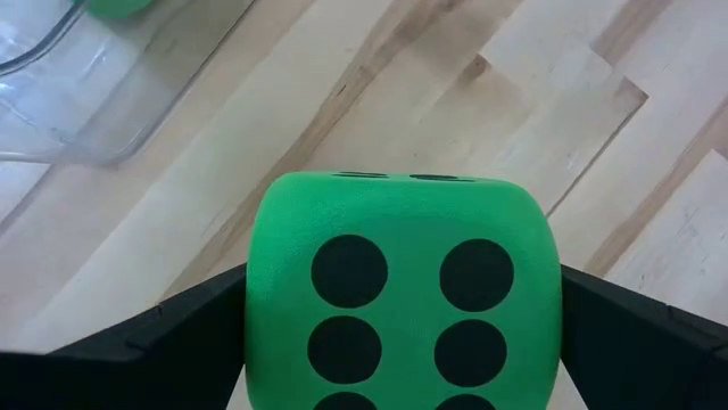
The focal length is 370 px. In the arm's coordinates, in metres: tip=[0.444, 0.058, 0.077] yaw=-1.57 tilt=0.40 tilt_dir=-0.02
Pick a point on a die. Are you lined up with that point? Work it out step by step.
Die: at (403, 294)
Where the gripper would land: (401, 273)
Offset right in the picture ≈ -0.002 m
Offset up in the picture ≈ -0.001 m
Picture right, in the arm's axes = (cos(yaw), sin(yaw)) = (cos(-1.57), sin(-1.57)) = (0.001, -1.000)
Picture up, in the arm's axes = (-sin(yaw), cos(yaw)) = (1.000, 0.001)
Move = offset right × picture right + offset up × picture up = -0.002 × (0.001, -1.000) + (-0.001) × (1.000, 0.001) = (-0.001, 0.002) m
New position = tip + move = (0.444, 0.058) + (-0.001, 0.002) = (0.443, 0.060) m
Distance to move = √((-0.001)² + 0.002²) = 0.002 m
Lined up (within 0.02 m)? 0.002 < 0.02, so yes
